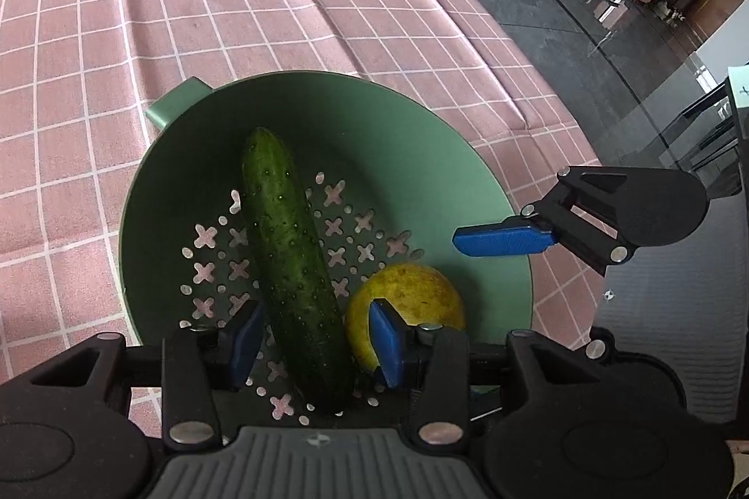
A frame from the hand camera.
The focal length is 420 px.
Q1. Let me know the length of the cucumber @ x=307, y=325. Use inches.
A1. 5.9

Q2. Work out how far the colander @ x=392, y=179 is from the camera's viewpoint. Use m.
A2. 0.259

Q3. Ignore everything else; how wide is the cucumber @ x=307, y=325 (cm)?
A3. 3.4

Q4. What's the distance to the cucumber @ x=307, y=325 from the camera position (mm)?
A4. 196

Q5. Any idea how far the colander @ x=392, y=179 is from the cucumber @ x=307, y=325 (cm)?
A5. 10.9

